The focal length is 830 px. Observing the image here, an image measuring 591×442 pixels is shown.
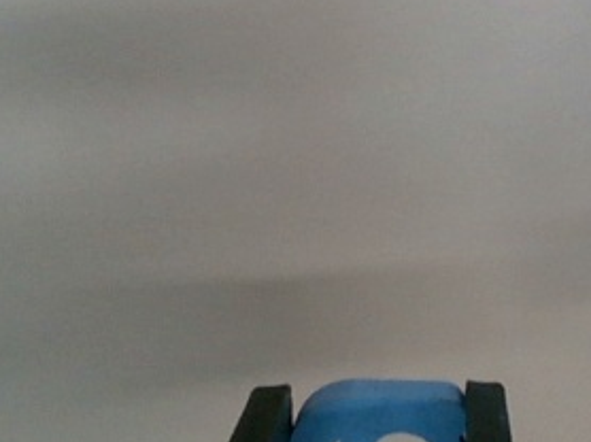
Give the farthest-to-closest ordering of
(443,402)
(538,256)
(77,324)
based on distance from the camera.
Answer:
(77,324) → (538,256) → (443,402)

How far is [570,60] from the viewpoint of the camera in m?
0.22

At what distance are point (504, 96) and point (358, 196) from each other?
0.167 feet

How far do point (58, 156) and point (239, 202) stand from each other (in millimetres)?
52

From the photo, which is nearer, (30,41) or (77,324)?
(30,41)

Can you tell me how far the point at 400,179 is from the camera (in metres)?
0.24

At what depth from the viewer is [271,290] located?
0.25 metres

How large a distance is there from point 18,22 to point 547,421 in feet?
0.64

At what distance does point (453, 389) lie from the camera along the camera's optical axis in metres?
0.15

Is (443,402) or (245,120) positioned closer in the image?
(443,402)

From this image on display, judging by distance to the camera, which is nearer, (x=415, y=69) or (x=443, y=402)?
(x=443, y=402)

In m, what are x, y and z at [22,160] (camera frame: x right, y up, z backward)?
(-0.075, 0.018, -0.244)

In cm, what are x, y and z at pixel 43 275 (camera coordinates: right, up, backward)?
(-7.2, -1.5, -25.6)

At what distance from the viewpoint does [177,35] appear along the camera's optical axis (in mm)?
227

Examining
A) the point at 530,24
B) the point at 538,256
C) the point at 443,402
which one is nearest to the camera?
the point at 443,402

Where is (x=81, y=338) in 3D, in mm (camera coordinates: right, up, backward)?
(-62, -34, -262)

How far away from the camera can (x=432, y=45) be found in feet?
0.73

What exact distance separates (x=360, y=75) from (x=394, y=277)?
6.2 cm

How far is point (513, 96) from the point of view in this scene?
22.4 cm

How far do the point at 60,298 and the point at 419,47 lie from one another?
128mm

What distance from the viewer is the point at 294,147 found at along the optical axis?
0.773 feet

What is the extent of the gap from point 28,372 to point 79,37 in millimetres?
104

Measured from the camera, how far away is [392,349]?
0.838 ft
